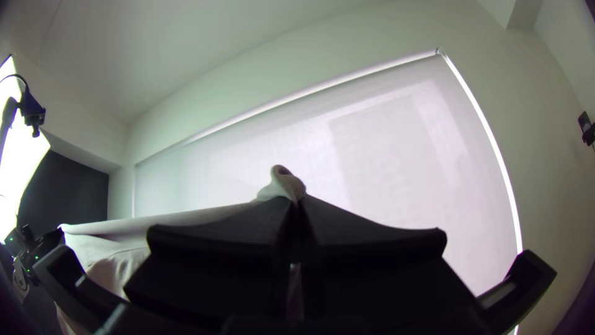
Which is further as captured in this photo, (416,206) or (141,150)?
(141,150)

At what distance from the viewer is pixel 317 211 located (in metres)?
0.070

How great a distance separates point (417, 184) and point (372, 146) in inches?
7.75

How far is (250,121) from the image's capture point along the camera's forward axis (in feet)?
2.788

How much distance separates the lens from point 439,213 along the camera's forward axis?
0.530m

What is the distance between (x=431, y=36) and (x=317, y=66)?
0.539m

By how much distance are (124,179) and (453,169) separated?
1784mm

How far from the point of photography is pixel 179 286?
30 millimetres

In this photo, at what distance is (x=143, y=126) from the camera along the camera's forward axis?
3.741 ft

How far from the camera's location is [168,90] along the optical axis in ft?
3.557

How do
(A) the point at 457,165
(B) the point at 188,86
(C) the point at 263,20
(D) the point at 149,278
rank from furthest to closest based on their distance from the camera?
1. (B) the point at 188,86
2. (C) the point at 263,20
3. (A) the point at 457,165
4. (D) the point at 149,278

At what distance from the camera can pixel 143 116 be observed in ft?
3.856

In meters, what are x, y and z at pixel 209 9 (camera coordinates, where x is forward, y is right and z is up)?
(0.724, -0.368, 0.561)

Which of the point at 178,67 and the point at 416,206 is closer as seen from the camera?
the point at 416,206

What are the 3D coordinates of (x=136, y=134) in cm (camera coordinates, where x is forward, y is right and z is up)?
(115.9, -110.0, 4.5)

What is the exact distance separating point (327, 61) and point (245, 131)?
1.440 feet

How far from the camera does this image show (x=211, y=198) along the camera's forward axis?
80.0cm

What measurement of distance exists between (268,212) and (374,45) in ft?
2.888

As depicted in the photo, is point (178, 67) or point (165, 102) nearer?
point (178, 67)

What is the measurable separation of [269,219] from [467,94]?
0.876m

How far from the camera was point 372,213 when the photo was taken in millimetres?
602

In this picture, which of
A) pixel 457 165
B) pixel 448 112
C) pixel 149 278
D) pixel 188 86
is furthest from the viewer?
pixel 188 86

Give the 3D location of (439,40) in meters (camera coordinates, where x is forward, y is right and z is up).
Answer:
(0.692, 0.621, 0.437)
